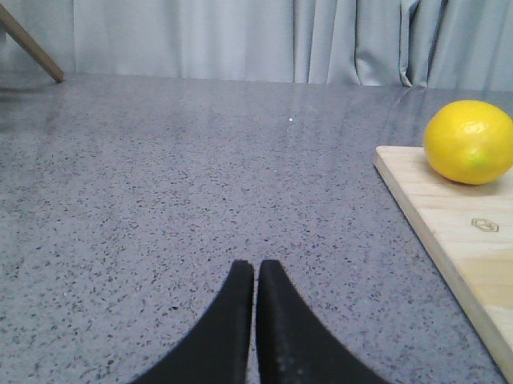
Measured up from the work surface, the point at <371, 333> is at 0 centimeters.
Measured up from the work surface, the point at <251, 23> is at 9 centimeters.
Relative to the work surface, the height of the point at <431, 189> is 2 centimeters.
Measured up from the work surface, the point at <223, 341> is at 11 centimeters.
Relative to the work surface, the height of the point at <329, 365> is 11 centimeters.
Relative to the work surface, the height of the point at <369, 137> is 0 centimeters.
